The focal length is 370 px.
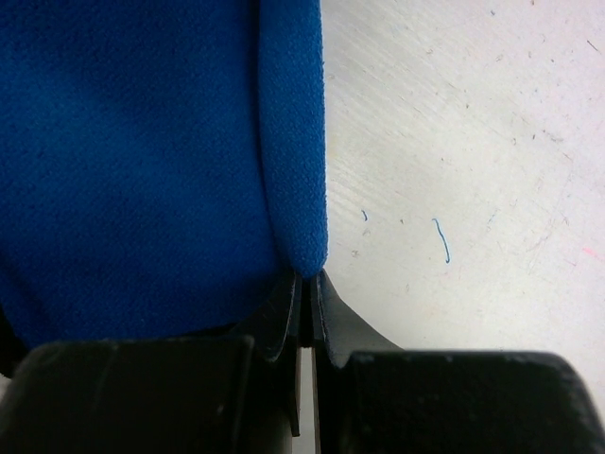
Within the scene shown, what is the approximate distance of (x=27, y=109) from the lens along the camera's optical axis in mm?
120

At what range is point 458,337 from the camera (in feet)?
0.63

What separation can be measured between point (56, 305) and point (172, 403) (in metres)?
0.12

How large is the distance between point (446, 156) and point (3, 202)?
0.590 feet

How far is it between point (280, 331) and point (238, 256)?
0.208ft

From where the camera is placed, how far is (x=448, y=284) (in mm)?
187

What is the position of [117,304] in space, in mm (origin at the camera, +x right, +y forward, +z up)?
(-70, 134, -26)

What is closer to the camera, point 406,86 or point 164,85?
point 164,85

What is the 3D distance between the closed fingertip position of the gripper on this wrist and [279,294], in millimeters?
38

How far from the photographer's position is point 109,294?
0.13 m

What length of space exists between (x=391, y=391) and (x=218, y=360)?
0.050 ft

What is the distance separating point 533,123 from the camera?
0.644 ft

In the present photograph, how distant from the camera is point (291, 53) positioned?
5.13 inches

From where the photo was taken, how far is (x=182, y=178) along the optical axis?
0.14 m

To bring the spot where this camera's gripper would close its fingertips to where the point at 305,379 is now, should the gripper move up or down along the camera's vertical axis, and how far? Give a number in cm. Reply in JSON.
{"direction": "down", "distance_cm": 4.7}

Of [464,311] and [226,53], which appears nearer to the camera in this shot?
[226,53]

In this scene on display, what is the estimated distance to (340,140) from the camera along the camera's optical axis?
16.2 centimetres

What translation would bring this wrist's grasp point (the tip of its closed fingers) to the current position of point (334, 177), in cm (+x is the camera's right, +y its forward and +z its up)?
(1.2, 1.3, 4.2)

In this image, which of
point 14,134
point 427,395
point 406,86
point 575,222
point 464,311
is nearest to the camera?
point 427,395

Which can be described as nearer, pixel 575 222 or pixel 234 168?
pixel 234 168

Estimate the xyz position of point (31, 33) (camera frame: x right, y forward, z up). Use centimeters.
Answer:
(-9.0, 11.9, 6.5)

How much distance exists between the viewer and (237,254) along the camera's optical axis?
0.14 m

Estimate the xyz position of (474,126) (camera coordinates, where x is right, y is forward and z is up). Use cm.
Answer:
(8.2, 18.4, 5.3)

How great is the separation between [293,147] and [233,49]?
0.04m

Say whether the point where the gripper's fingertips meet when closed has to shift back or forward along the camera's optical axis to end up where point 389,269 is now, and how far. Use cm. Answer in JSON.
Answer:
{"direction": "forward", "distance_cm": 2.6}

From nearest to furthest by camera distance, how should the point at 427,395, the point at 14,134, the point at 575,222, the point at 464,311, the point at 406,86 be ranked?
1. the point at 427,395
2. the point at 14,134
3. the point at 406,86
4. the point at 464,311
5. the point at 575,222

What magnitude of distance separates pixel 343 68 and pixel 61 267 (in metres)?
0.13
